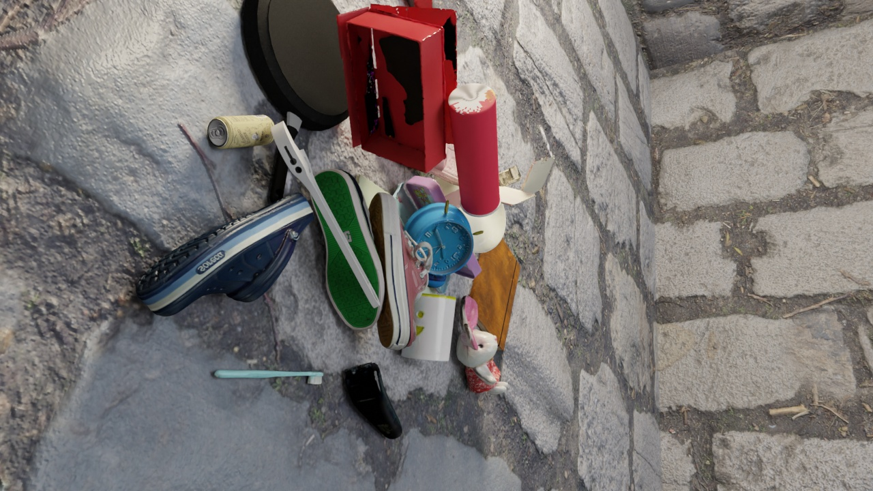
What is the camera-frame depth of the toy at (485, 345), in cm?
119.3
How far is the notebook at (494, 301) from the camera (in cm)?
137.5
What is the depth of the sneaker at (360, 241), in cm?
90.9
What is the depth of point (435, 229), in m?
1.060
